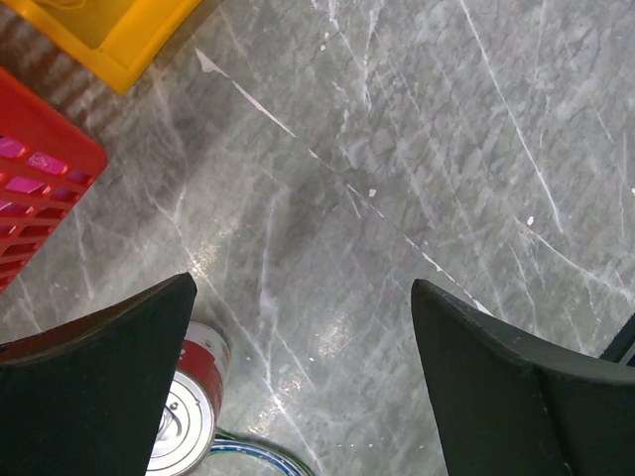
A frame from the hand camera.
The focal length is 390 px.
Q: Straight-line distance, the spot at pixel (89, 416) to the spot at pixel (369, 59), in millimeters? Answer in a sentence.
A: The estimated distance from the spot at pixel (369, 59) to the spot at pixel (89, 416) is 308mm.
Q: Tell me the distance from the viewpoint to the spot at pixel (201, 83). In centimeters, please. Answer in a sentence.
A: The spot at pixel (201, 83) sits 29.6cm from the camera.
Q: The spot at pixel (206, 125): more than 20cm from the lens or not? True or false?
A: true
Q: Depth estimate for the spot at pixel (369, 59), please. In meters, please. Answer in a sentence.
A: Looking through the camera, the spot at pixel (369, 59) is about 0.312m away.
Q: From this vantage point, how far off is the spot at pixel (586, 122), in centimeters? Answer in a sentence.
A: Looking through the camera, the spot at pixel (586, 122) is about 33.8cm away.
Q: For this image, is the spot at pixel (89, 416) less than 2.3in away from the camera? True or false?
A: false
